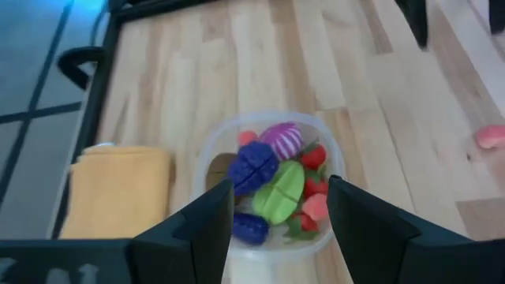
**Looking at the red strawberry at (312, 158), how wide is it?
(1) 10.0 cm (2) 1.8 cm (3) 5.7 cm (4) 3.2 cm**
(4) 3.2 cm

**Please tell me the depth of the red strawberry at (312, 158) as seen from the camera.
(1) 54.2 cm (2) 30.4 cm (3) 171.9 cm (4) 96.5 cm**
(2) 30.4 cm

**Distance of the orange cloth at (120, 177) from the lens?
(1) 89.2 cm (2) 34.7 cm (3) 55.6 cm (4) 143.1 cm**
(2) 34.7 cm

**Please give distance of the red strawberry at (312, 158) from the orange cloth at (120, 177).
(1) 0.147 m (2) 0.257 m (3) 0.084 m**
(2) 0.257 m

